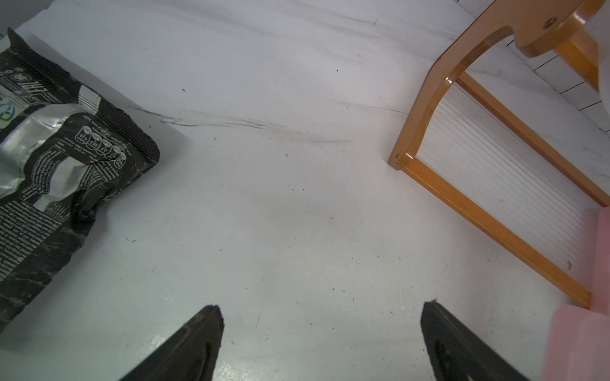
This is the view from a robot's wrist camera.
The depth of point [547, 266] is 284 millimetres.
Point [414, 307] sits 237 millimetres from the camera.
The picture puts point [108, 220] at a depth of 175 millimetres.
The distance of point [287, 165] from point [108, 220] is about 158 millimetres.
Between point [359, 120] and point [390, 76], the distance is 84 millimetres.
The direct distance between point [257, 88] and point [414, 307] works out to 286 millimetres.
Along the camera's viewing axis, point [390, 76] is 291 millimetres out.
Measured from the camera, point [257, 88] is 234 millimetres away.
